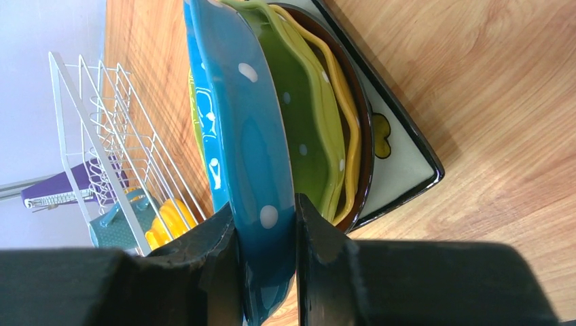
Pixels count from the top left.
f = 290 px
Given that the yellow plate at (344, 98) won't move, must the blue-dotted plate at (255, 166) go left or right to reach it?
Answer:
right
Hey, if I nudge the gripper 2 centimetres forward, are the fingertips going to end up past the yellow plate at (344, 98)? Yes or no?
Answer:
No.
To reach the blue-dotted plate at (255, 166) in this image, which way should the yellow plate at (344, 98) go vertically?
Answer:
down
